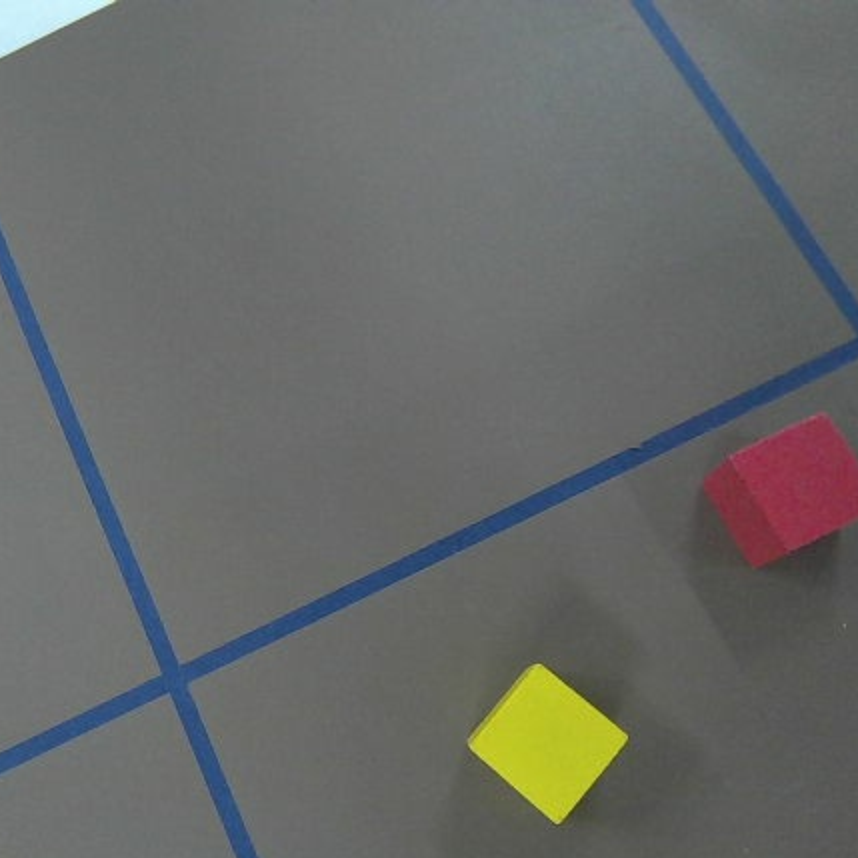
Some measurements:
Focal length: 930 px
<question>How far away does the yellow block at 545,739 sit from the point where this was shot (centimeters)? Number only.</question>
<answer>41</answer>
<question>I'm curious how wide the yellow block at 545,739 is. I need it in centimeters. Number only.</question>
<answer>5</answer>
